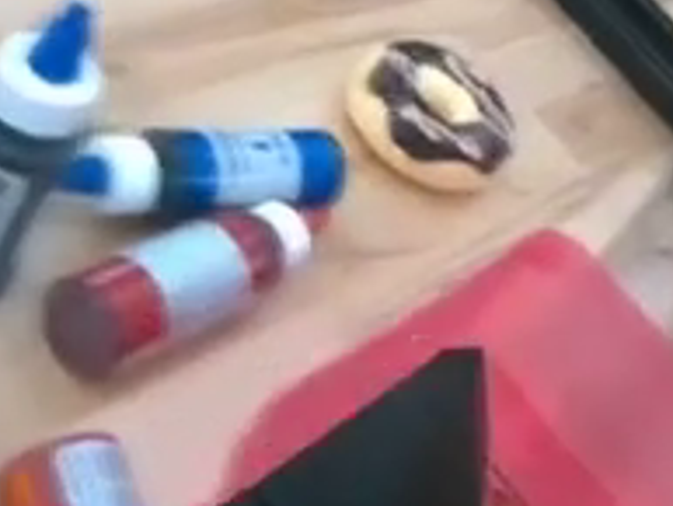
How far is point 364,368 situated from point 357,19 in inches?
11.12

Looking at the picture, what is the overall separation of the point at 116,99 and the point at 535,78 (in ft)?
0.873

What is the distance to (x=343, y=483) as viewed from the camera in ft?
0.253

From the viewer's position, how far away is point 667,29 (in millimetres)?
735

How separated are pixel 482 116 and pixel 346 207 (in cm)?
8.9

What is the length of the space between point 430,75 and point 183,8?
0.117 m

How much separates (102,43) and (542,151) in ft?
0.776

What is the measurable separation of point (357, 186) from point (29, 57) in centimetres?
21.1

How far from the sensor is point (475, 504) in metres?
0.096

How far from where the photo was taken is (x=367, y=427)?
8.7 cm

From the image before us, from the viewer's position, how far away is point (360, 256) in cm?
49.4

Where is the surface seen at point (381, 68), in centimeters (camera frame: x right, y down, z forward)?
(2.2, -8.7, 53.6)

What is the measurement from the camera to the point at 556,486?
461 mm

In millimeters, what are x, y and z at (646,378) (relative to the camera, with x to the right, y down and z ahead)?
(125, 51, 447)

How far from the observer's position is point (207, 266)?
1.331ft

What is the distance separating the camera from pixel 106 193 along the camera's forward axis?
0.424m

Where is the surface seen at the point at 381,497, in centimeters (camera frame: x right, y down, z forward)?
(0.3, 1.6, 7.4)

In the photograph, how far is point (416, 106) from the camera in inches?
20.83
